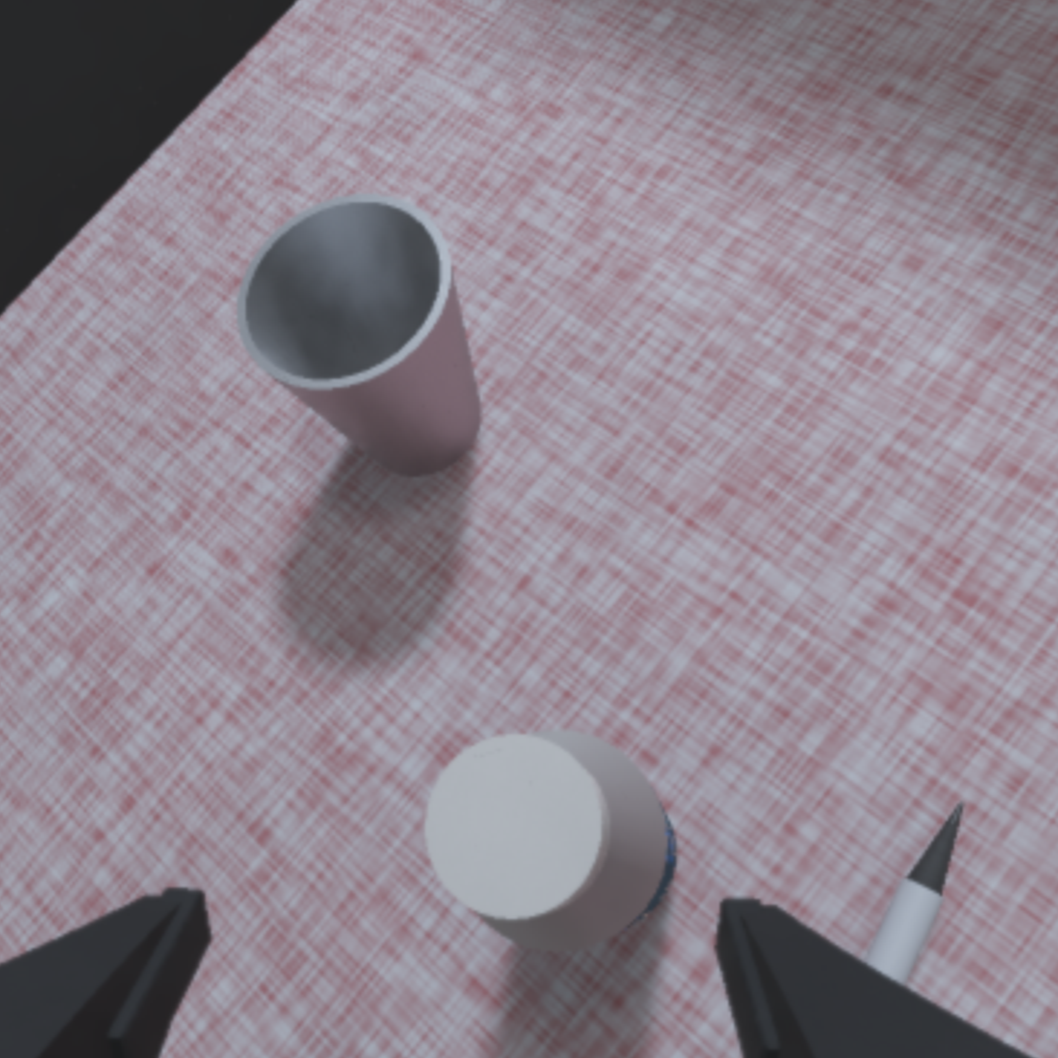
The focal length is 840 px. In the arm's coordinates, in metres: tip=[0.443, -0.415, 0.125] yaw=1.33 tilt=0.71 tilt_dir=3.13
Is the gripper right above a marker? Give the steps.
Marker: at (914, 906)
Where the gripper would land, going straight down: (507, 911)
Gap right in the picture ≈ 0.095 m
Gap up in the picture ≈ 0.001 m
Picture right, in the arm's axes = (cos(yaw), sin(yaw)) = (cos(1.33), sin(1.33)) = (0.238, 0.971)
Picture up, in the arm's axes = (-sin(yaw), cos(yaw)) = (-0.971, 0.238)
Move = gap right · picture right + gap up · picture up = 0.095 · (0.238, 0.971) + 0.001 · (-0.971, 0.238) = (0.022, 0.092) m
New position = tip + move = (0.443, -0.415) + (0.022, 0.092) = (0.465, -0.323) m
Length of the move = √(0.022² + 0.092²) = 0.095 m
Lined up (within 0.02 m)? 0.095 ≥ 0.02, so no
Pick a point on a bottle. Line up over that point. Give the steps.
Bottle: at (547, 839)
Where the gripper would land, going straight down: (507, 911)
Gap right in the picture ≈ 0.011 m
Gap up in the picture ≈ 0.013 m
Picture right, in the arm's axes = (cos(yaw), sin(yaw)) = (cos(1.33), sin(1.33)) = (0.238, 0.971)
Picture up, in the arm's axes = (-sin(yaw), cos(yaw)) = (-0.971, 0.238)
Move = gap right · picture right + gap up · picture up = 0.011 · (0.238, 0.971) + 0.013 · (-0.971, 0.238) = (-0.010, 0.014) m
New position = tip + move = (0.443, -0.415) + (-0.010, 0.014) = (0.433, -0.401) m
Length of the move = √((-0.010)² + 0.014²) = 0.017 m
Lined up before the move (within 0.02 m)? 0.017 < 0.02, so yes
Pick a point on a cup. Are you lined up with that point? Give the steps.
Cup: at (357, 316)
Where the gripper would land, going straight down: (507, 911)
Gap right in the picture ≈ -0.079 m
Gap up in the picture ≈ 0.201 m
Picture right, in the arm's axes = (cos(yaw), sin(yaw)) = (cos(1.33), sin(1.33)) = (0.238, 0.971)
Picture up, in the arm's axes = (-sin(yaw), cos(yaw)) = (-0.971, 0.238)
Move = gap right · picture right + gap up · picture up = -0.079 · (0.238, 0.971) + 0.201 · (-0.971, 0.238) = (-0.214, -0.029) m
New position = tip + move = (0.443, -0.415) + (-0.214, -0.029) = (0.229, -0.444) m
Length of the move = √((-0.214)² + (-0.029)²) = 0.216 m
Lined up (within 0.02 m)? 0.216 ≥ 0.02, so no
